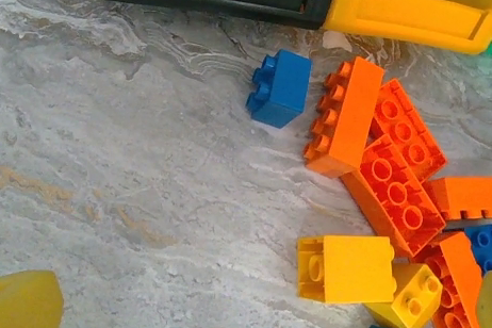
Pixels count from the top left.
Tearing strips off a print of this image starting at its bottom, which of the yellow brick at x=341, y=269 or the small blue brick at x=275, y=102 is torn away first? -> the yellow brick
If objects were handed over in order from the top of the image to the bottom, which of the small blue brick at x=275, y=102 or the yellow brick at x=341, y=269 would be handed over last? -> the yellow brick
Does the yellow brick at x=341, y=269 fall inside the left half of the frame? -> no
